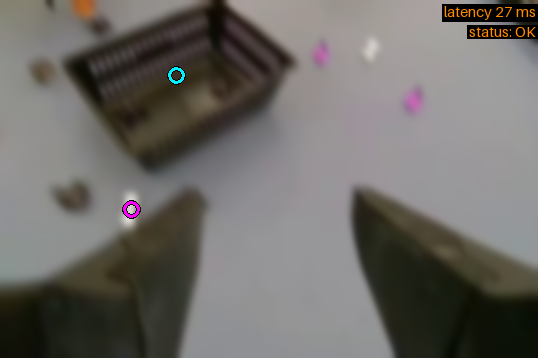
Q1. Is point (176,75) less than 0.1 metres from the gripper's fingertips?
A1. no

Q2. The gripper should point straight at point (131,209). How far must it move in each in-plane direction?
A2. left by 0.091 metres, then down by 0.090 metres

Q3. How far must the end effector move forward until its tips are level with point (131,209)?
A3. 0.153 metres

